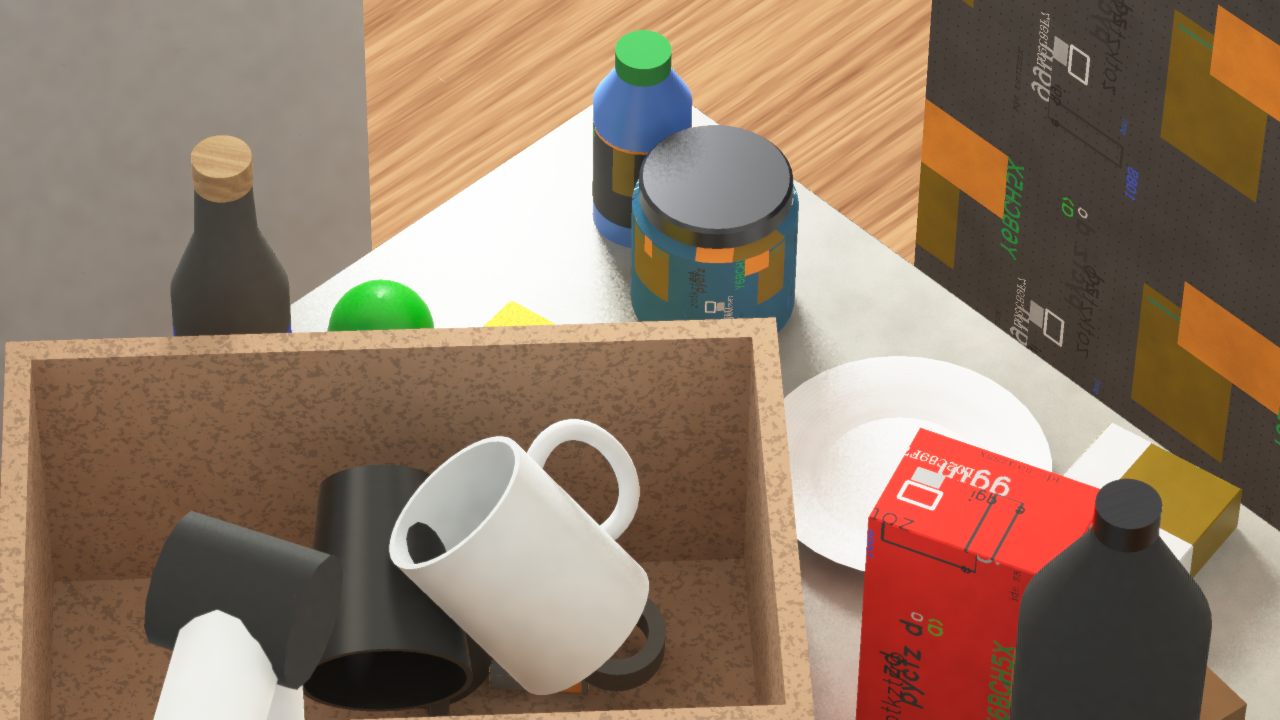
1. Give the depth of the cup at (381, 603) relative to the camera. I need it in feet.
8.6 ft
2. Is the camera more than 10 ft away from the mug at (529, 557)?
no
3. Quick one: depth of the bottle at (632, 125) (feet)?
9.5 ft
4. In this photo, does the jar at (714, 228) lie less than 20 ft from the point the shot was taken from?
yes
